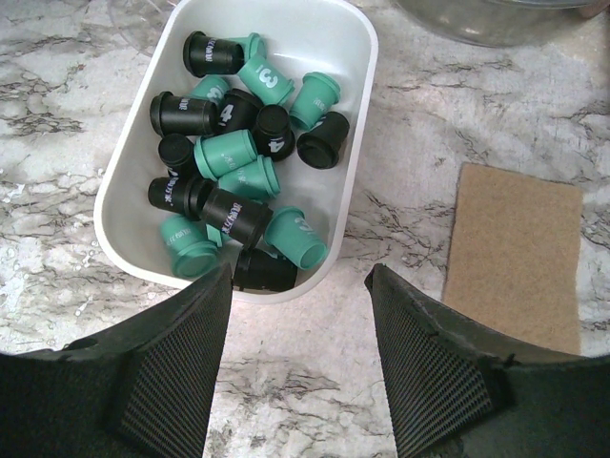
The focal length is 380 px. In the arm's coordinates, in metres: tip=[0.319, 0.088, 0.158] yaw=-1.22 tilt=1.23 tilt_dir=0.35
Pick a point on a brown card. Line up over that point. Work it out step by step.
Brown card: at (516, 240)
Spot straight below the gripper: (301, 320)
Offset right in the image ≈ 0.171 m
Offset up in the image ≈ 0.060 m
Image right, in the arm's axes = (cos(yaw), sin(yaw)) = (cos(-1.22), sin(-1.22)) = (0.344, -0.939)
Image up, in the arm's axes = (-sin(yaw), cos(yaw)) = (0.939, 0.344)
Move = offset right × image right + offset up × image up = 0.171 × (0.344, -0.939) + 0.060 × (0.939, 0.344) = (0.115, -0.140) m
New position = tip + move = (0.319, 0.088) + (0.115, -0.140) = (0.434, -0.052) m
Length of the move = √(0.115² + (-0.140)²) = 0.181 m
Lined up before the move (within 0.02 m)? 0.181 ≥ 0.02, so no
